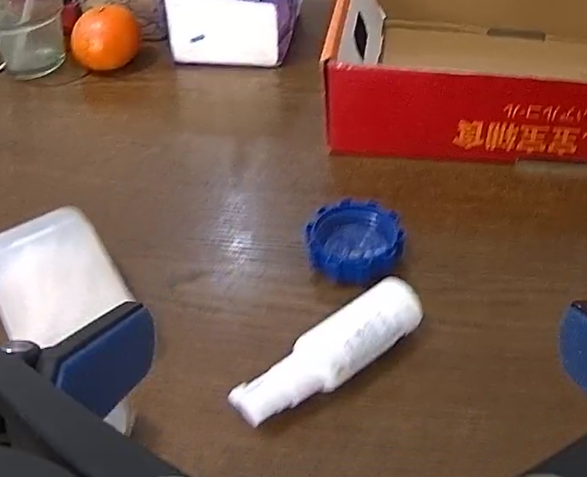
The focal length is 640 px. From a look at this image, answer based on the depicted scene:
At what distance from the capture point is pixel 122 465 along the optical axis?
7.0cm

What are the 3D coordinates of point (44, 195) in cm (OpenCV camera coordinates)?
(-17.4, -2.6, 42.3)

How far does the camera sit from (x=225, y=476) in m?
0.27

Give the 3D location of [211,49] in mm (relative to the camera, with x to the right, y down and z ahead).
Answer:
(-74, -164, 541)

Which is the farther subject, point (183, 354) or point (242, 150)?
point (242, 150)

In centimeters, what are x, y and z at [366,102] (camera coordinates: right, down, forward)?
(4.7, -8.8, 40.9)

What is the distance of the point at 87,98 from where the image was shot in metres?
0.52

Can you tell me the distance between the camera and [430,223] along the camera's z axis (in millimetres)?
386

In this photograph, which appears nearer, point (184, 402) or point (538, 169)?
point (184, 402)

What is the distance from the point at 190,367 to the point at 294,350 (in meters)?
0.06

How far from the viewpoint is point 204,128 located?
1.570 ft

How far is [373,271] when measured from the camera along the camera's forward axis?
1.121 ft

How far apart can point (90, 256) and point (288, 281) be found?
110 mm

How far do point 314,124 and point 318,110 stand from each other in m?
0.02

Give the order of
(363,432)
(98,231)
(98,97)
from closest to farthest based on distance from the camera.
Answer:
(363,432) < (98,231) < (98,97)

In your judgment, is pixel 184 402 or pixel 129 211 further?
pixel 129 211

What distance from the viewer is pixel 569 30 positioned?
1.853ft

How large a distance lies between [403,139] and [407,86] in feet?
0.14

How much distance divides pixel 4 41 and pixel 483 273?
1.518ft

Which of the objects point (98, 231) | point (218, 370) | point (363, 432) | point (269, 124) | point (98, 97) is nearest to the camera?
point (363, 432)

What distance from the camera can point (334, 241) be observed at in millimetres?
369

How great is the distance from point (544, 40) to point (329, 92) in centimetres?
29.0

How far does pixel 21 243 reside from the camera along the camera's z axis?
322mm
